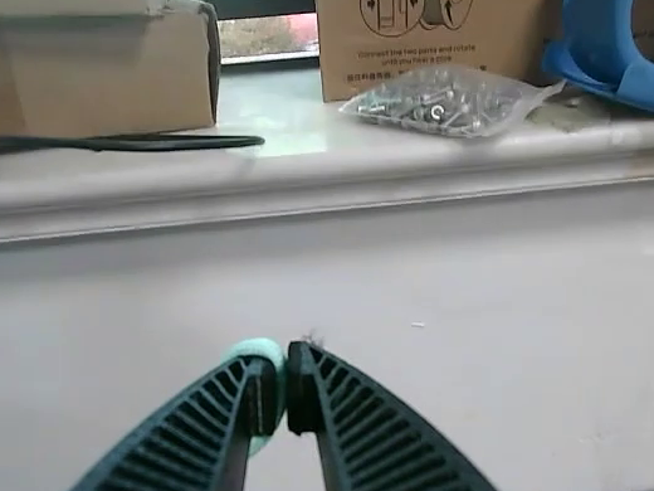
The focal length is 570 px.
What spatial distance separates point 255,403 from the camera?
4.72 inches

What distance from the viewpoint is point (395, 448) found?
0.10 metres

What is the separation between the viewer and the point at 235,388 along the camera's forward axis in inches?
4.59

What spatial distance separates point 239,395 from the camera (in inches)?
4.43

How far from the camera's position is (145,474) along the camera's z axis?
8.9cm

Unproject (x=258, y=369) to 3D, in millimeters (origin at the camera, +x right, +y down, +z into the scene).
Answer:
(-15, 27, 122)

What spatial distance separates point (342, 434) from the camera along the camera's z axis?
0.10 metres

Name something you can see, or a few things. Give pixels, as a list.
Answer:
- pale ledge carrying cardboard boxes [58, 52]

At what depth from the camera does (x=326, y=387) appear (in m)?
0.11

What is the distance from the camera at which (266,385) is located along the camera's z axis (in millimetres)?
123
